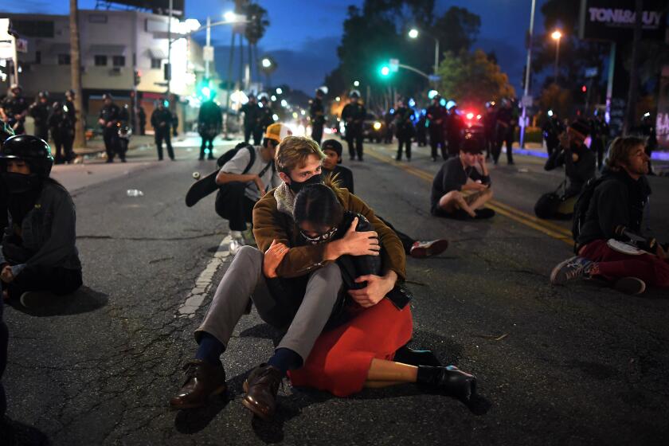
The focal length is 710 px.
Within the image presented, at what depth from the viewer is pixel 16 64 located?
1983cm

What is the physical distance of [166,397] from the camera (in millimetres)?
3574

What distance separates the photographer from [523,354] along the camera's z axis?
168 inches

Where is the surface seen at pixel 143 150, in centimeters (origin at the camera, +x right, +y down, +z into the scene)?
(-802, -303, 2994)

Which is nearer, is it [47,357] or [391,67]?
[47,357]

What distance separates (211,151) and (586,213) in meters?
17.6

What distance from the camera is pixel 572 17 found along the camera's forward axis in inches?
2440

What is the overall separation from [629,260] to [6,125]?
5866 millimetres

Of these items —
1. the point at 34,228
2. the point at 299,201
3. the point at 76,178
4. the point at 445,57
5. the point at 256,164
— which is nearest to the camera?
the point at 299,201

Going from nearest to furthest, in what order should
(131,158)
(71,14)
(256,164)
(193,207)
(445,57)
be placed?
(256,164) → (193,207) → (131,158) → (71,14) → (445,57)

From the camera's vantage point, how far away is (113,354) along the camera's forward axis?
4.25 metres

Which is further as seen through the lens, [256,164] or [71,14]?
[71,14]

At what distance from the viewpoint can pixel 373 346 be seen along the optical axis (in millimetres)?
3686

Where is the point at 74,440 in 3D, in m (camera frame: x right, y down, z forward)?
(-1.13, 0.95, 3.10)

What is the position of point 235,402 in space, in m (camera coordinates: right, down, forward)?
(-0.49, 0.89, 3.53)

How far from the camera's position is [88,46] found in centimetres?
6091

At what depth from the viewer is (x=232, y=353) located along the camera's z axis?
425 centimetres

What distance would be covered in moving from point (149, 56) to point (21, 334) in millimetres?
60673

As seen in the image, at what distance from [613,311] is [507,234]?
11.6 ft

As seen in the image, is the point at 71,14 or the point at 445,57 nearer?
the point at 71,14

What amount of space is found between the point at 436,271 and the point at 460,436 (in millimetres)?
3527

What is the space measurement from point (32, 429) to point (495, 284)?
4039 millimetres

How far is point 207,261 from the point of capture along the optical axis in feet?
22.8
